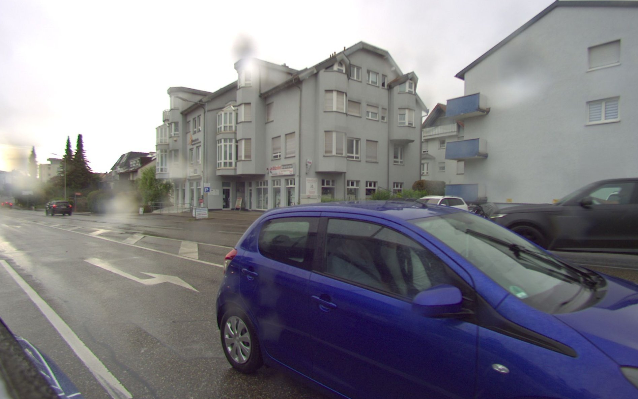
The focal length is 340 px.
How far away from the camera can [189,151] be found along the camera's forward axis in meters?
33.4

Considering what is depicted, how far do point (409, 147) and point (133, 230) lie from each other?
2289 centimetres

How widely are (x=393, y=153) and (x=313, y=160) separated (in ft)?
28.3

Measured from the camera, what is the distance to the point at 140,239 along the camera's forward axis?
12.5m

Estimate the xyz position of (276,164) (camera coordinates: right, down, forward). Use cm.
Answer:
(-331, -268, 2598)

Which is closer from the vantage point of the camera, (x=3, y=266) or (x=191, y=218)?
(x=3, y=266)

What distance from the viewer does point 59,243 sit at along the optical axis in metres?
11.6

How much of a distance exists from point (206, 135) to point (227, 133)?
2460 mm

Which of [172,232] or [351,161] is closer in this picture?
[172,232]

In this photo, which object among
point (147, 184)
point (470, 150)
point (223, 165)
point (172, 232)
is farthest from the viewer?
point (147, 184)

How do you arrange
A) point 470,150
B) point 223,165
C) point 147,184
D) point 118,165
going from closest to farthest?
point 470,150, point 223,165, point 147,184, point 118,165

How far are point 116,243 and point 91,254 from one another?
8.23 ft

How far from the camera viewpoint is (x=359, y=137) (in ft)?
87.2

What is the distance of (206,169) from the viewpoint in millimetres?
29623

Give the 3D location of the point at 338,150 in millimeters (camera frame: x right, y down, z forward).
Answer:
(1342, -3322, 23714)

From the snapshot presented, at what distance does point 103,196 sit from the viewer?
133ft

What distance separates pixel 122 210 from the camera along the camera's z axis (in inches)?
1545

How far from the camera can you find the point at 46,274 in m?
6.75

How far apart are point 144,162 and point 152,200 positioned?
931 inches

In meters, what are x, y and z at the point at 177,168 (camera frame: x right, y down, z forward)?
(-14.31, -3.07, 33.84)

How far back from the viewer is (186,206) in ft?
112

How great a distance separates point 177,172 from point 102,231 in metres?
18.5

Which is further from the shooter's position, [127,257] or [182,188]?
[182,188]
